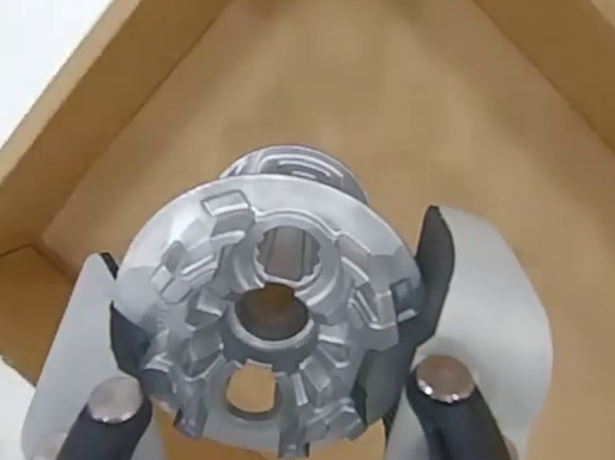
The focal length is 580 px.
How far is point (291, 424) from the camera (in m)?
0.12
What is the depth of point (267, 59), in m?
0.24
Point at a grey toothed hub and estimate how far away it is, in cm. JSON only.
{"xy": [272, 266], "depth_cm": 10.7}
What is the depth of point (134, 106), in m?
0.24
